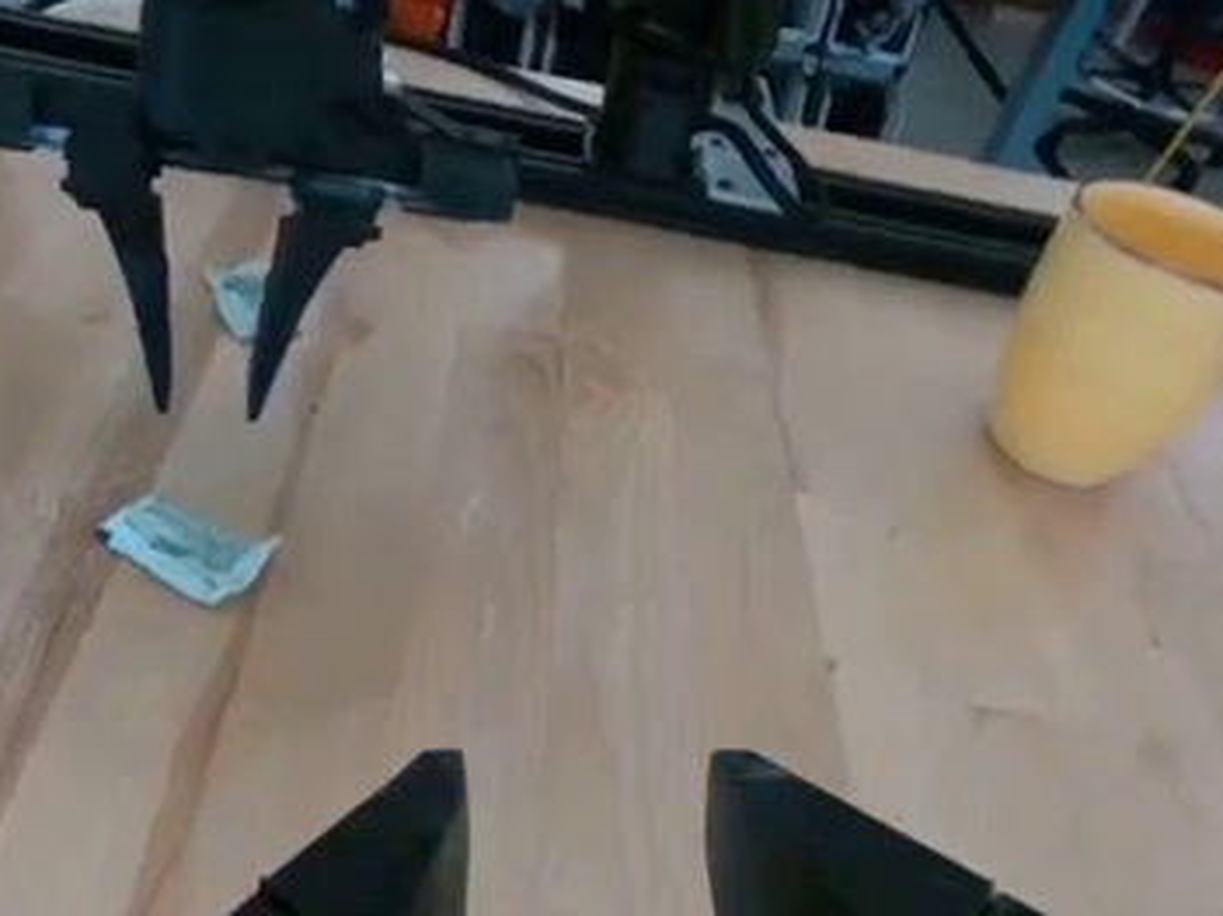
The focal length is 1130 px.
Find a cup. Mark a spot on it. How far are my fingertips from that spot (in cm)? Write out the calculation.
Where the fingertips would meet: pixel (584, 796), depth ~ 10.9 cm
Cup: pixel (1158, 287), depth ~ 40.9 cm
Forward = object depth - fingertip depth = 40.9 - 10.9 = 30.0 cm
Right of the fingertips ~ 23.9 cm
Down from the fingertips ~ -13.4 cm
Straight-line distance = sqrt(forward**2 + right**2 + down**2) = sqrt(30.0**2 + 23.9**2 + (-13.4)**2) = 40.6 cm
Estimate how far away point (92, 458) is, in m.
0.393
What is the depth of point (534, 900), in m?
0.301
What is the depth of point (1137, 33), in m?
3.386
